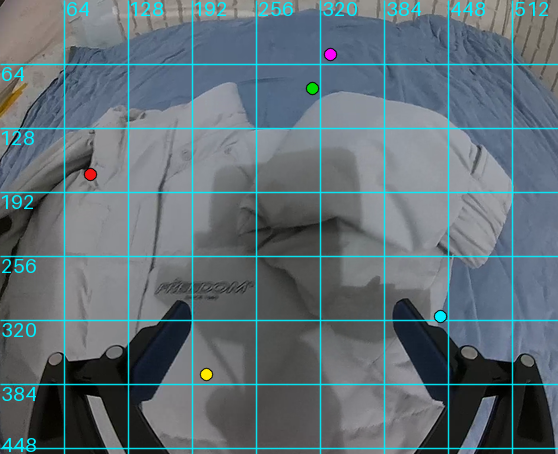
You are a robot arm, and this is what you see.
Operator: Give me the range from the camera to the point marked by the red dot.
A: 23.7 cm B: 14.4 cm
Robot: A
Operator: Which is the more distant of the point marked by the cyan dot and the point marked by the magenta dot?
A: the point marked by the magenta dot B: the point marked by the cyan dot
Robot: A
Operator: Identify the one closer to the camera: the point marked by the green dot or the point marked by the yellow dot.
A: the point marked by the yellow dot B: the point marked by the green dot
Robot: A
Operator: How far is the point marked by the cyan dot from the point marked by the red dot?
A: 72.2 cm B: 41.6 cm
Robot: B
